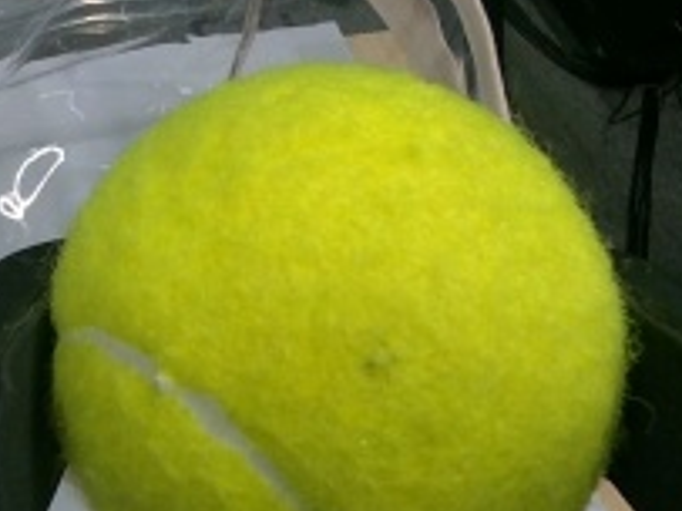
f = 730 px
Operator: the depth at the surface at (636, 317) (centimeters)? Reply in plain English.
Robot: Around 8.7 cm.
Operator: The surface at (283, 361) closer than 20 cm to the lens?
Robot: yes
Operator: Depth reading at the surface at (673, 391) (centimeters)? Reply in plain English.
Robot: It's roughly 8.1 cm from the lens.
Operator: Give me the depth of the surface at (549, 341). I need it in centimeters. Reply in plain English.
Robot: 7.1 cm from the camera.
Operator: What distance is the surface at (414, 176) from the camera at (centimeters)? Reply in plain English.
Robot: The surface at (414, 176) sits about 7.2 cm away.
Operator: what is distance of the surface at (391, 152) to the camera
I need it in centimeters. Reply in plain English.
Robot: Roughly 7.3 cm.
